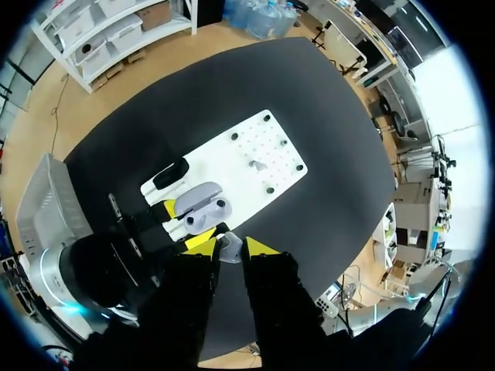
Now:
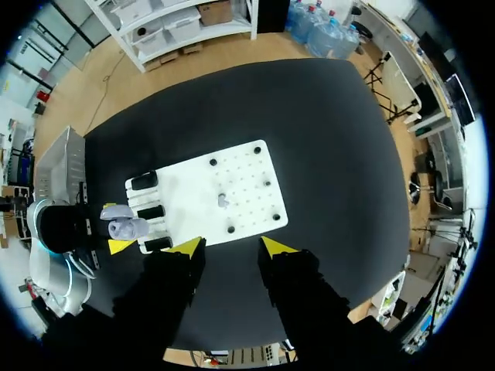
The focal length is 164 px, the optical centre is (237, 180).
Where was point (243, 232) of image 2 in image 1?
[279, 189]
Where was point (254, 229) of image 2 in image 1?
[287, 183]
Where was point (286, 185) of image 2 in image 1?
[297, 141]
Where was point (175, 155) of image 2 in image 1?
[191, 141]
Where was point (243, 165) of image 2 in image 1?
[259, 133]
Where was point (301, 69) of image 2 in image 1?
[272, 49]
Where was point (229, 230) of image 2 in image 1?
[269, 191]
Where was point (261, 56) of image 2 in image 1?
[205, 49]
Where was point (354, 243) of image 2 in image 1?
[356, 175]
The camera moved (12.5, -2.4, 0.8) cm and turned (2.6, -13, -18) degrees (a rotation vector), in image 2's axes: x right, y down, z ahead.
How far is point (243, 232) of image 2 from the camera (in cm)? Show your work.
Match in image 1: (279, 189)
Lens distortion: small
Corrected for the turn = (279, 189) rotated by (-2.6, 13, 18) degrees = (315, 217)
Parallax in x = 315 − 243 = 72 px
Pixels from centre = 315 − 237 = 78 px
Depth = (focal length × move right − pixels from centre × move ahead) ÷ parallax = (164 × 12.5 − 78 × 0.8) ÷ 72 = (2050 − 62.4) ÷ 72 = 1987.6 ÷ 72 = 27.6 cm
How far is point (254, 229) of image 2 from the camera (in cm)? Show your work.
Match in image 1: (287, 183)
Lens distortion: small
Corrected for the turn = (287, 183) rotated by (-2.6, 13, 18) degrees = (326, 214)
Parallax in x = 326 − 254 = 72 px
Pixels from centre = 326 − 237 = 89 px
Depth = (focal length × move right − pixels from centre × move ahead) ÷ parallax = (164 × 12.5 − 89 × 0.8) ÷ 72 = (2050 − 71.2) ÷ 72 = 1978.8 ÷ 72 = 27.5 cm
